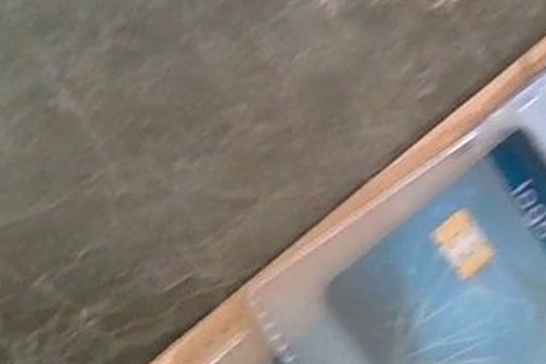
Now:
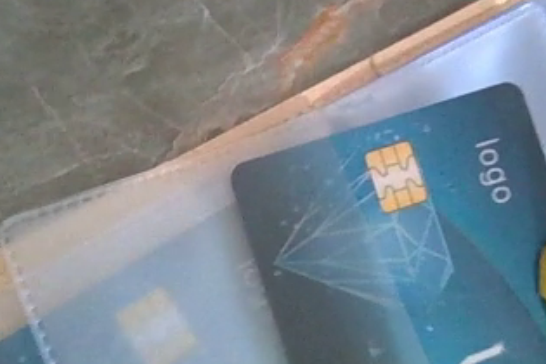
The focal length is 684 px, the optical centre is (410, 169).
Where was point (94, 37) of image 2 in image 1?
[399, 62]
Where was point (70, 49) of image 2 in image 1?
[382, 70]
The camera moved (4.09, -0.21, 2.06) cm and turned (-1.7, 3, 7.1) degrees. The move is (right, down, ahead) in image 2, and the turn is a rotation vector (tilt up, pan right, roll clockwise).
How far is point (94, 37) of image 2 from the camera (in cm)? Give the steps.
In image 1: (399, 62)
Lens distortion: small
Corrected for the turn = (399, 62) rotated by (1.7, -3, -7.1) degrees = (349, 45)
Parallax in x = 349 − 94 = 255 px
Pixels from centre = 349 − 410 = -61 px
Depth = (focal length × move right − pixels from centre × move ahead) / parallax = (684 × 4.09 − (-61) × 2.06) / 255 = (2797.56 − (-125.66)) / 255 = 2923.22 / 255 = 11.5 cm
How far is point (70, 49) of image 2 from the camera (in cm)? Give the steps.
In image 1: (382, 70)
Lens distortion: small
Corrected for the turn = (382, 70) rotated by (1.7, -3, -7.1) degrees = (332, 55)
Parallax in x = 332 − 70 = 262 px
Pixels from centre = 332 − 410 = -78 px
Depth = (focal length × move right − pixels from centre × move ahead) / parallax = (684 × 4.09 − (-78) × 2.06) / 262 = (2797.56 − (-160.68)) / 262 = 2958.24 / 262 = 11.3 cm
